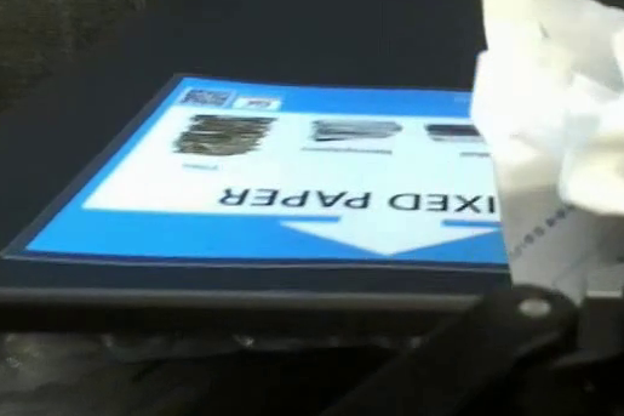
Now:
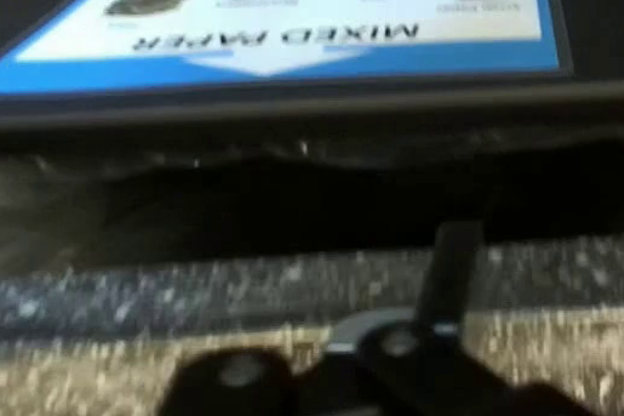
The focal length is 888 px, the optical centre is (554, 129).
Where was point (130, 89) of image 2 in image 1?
[230, 260]
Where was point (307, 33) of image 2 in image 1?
[416, 199]
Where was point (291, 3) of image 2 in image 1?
[384, 153]
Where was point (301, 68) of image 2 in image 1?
[422, 247]
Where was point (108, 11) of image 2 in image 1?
[178, 146]
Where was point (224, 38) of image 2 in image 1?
[323, 197]
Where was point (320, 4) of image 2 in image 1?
[417, 158]
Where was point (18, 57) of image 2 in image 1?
[88, 204]
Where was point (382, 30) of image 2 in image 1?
[497, 202]
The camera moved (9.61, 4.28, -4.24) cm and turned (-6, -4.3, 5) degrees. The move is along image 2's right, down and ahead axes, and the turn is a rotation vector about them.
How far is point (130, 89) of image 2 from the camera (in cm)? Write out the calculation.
Same point in image 1: (230, 260)
Lens distortion: small
With the camera's turn undone = (230, 260) rotated by (6, 4.3, -5) degrees = (315, 188)
Disparity in x = 315 − 130 = 185 px
Pixels from centre = 315 − 554 = -239 px
Depth = (focal length × move right − pixels from centre × move ahead) ÷ disparity = (888 × 9.61 − (-239) × (-4.24)) ÷ 185 = (8533.68 − 1013.36) ÷ 185 = 7520.32 ÷ 185 = 40.7 cm
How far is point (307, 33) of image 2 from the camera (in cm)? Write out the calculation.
Same point in image 1: (416, 199)
Lens distortion: small
With the camera's turn undone = (416, 199) rotated by (6, 4.3, -5) degrees = (486, 114)
Disparity in x = 486 − 307 = 179 px
Pixels from centre = 486 − 554 = -68 px
Depth = (focal length × move right − pixels from centre × move ahead) ÷ disparity = (888 × 9.61 − (-68) × (-4.24)) ÷ 179 = (8533.68 − 288.32) ÷ 179 = 8245.36 ÷ 179 = 46.1 cm
